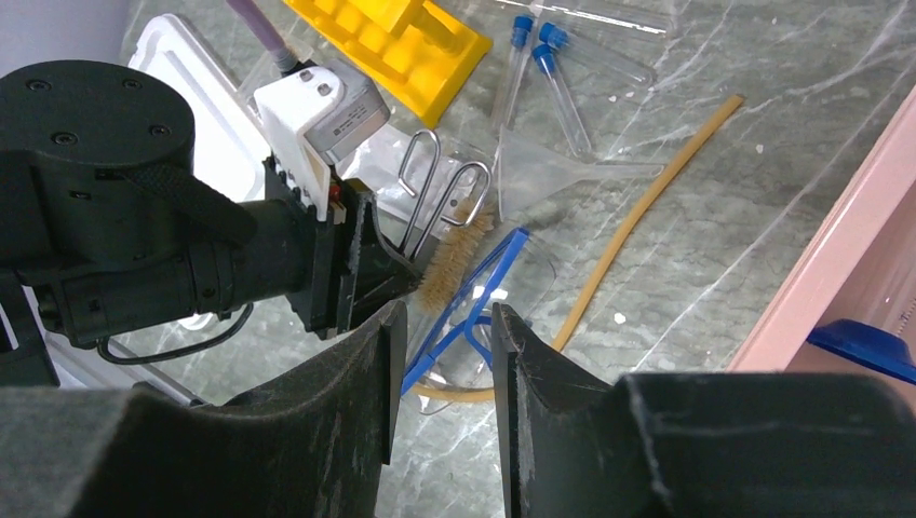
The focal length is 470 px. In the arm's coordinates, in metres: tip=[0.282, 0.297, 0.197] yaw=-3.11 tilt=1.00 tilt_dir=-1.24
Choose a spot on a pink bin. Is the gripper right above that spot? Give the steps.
Pink bin: at (876, 204)
Where the gripper would land: (575, 299)
Offset right in the picture ≈ 0.121 m
Offset up in the picture ≈ 0.033 m
Picture right, in the arm's axes = (cos(yaw), sin(yaw)) = (cos(-3.11), sin(-3.11)) = (-1.000, -0.032)
Picture up, in the arm's axes = (-sin(yaw), cos(yaw)) = (0.032, -1.000)
Move = offset right × picture right + offset up × picture up = 0.121 × (-1.000, -0.032) + 0.033 × (0.032, -1.000) = (-0.120, -0.037) m
Goal = tip + move = (0.282, 0.297) + (-0.120, -0.037) = (0.162, 0.260) m
Distance to move = √((-0.120)² + (-0.037)²) = 0.126 m
Lined up (within 0.02 m)? 0.126 ≥ 0.02, so no
